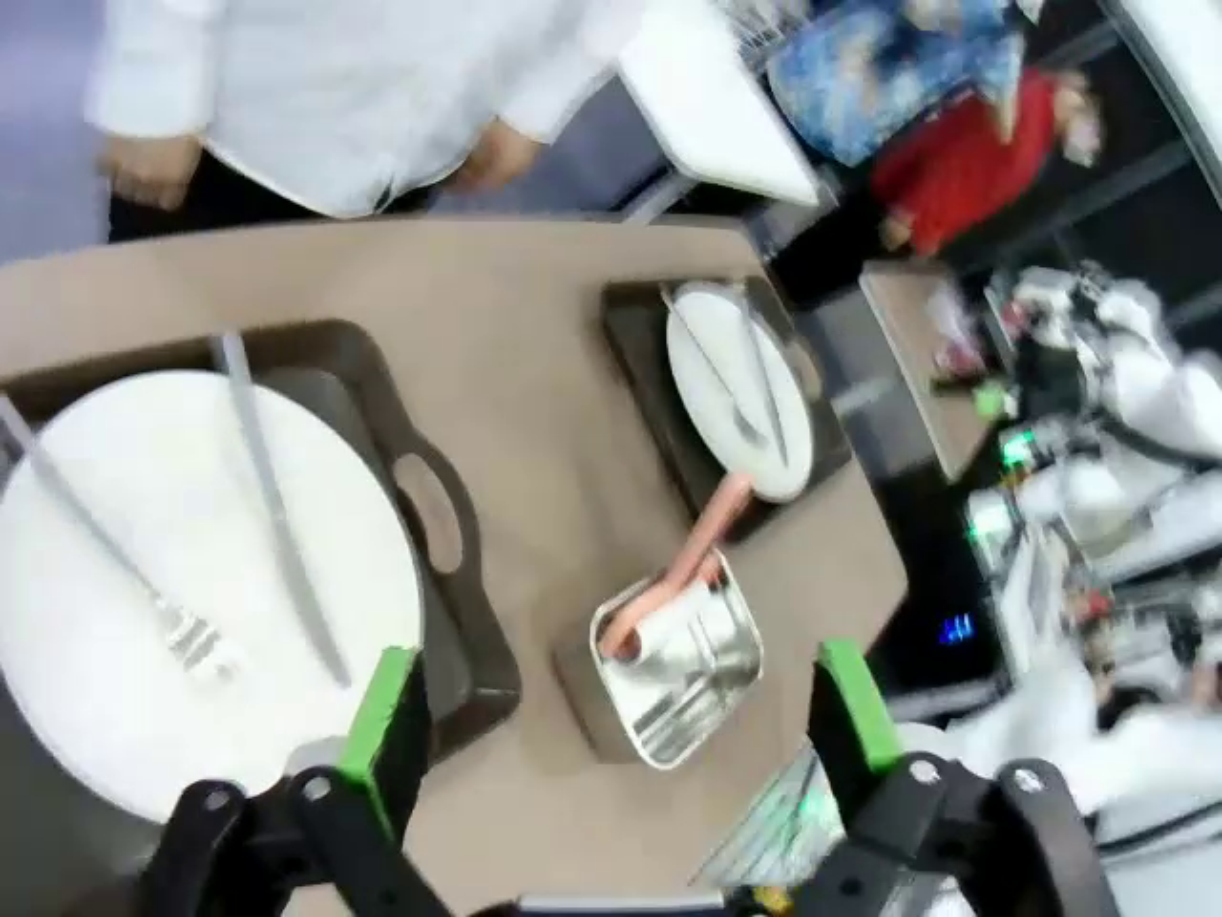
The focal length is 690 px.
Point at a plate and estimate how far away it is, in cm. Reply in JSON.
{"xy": [711, 310], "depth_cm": 79.7}
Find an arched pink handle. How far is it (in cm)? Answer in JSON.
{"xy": [694, 562], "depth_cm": 50.5}
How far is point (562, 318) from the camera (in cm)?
63.6
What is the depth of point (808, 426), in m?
0.868
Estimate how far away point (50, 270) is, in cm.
31.8
